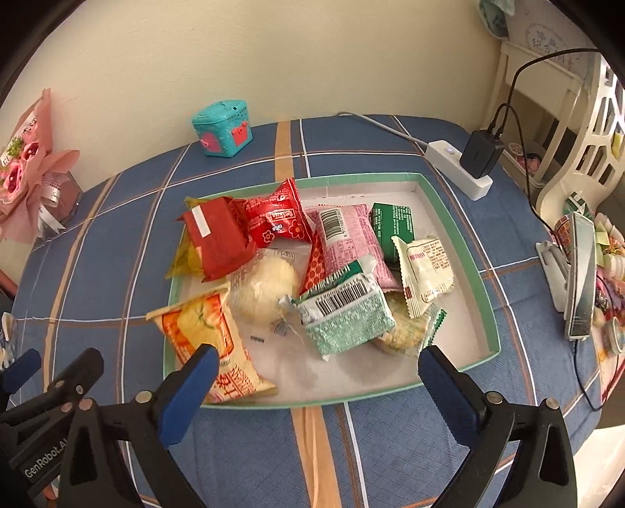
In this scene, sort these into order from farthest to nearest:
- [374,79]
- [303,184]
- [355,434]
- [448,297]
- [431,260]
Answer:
[374,79], [303,184], [448,297], [431,260], [355,434]

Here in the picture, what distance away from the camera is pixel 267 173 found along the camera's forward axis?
0.31 metres

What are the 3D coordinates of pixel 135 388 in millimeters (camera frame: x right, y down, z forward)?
(-190, 119, 178)

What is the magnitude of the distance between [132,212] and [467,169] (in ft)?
1.73

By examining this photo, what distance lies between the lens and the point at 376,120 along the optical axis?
40.1 centimetres

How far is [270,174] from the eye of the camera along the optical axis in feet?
1.02

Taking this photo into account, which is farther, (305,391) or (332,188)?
(332,188)

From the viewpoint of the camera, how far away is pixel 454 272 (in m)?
0.23

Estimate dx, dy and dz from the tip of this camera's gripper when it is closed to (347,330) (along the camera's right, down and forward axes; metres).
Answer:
(0.020, 0.002, 0.033)

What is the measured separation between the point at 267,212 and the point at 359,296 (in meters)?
0.12

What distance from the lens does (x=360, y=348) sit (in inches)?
7.71

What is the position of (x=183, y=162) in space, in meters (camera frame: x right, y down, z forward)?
(-0.247, -0.208, 0.359)

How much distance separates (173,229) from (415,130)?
460 millimetres

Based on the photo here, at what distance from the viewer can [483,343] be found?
0.18m

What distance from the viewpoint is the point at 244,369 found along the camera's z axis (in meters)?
0.16

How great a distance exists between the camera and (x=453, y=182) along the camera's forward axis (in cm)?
30.3

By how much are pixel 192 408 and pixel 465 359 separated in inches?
8.53

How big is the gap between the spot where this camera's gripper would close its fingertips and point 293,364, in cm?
7.6

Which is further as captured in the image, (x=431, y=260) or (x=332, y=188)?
(x=332, y=188)

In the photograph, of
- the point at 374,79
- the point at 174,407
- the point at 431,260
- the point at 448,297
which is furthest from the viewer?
the point at 374,79

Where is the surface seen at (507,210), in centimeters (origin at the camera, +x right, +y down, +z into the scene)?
(29.7, -10.2, 27.7)

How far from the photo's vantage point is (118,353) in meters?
0.20

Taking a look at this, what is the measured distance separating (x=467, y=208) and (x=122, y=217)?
21.32 inches

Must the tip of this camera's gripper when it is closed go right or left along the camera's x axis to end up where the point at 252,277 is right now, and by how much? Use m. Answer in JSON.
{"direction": "left", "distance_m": 0.051}

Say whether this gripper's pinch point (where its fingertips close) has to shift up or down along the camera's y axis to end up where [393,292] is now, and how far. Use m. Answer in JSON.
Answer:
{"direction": "up", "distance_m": 0.021}

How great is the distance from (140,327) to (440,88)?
0.68 m

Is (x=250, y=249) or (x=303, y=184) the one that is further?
(x=303, y=184)
